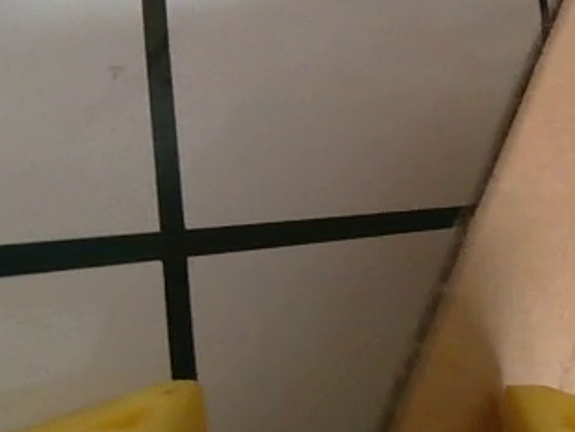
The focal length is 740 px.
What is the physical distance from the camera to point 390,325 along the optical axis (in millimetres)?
129

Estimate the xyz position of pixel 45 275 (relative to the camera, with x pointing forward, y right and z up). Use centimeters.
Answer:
(9.6, -3.0, -0.7)

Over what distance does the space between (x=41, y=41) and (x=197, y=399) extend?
0.166 ft

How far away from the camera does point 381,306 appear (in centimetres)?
12.8

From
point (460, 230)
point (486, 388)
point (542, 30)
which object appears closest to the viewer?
point (486, 388)

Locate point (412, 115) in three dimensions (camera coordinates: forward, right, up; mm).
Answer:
(137, 24, 19)

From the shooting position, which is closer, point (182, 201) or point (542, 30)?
point (182, 201)

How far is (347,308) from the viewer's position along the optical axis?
0.405 ft

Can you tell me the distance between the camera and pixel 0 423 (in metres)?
0.092

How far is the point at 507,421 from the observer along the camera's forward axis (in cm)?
9.0

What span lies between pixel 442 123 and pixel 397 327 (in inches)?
1.60

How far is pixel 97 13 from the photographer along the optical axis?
0.337 ft

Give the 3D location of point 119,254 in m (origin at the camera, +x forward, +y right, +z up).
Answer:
(0.102, -0.023, -0.005)

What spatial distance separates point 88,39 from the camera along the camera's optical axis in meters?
0.102

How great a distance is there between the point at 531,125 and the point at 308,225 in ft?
0.180

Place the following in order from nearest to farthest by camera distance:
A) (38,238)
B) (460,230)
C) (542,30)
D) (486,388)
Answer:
(38,238) < (486,388) < (460,230) < (542,30)

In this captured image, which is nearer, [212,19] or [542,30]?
[212,19]

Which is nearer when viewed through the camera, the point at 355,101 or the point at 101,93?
the point at 101,93

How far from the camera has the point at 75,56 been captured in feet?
0.329

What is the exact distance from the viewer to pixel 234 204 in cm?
11.3

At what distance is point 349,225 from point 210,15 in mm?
42

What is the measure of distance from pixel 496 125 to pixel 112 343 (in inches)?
3.59

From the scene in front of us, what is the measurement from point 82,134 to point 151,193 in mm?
13
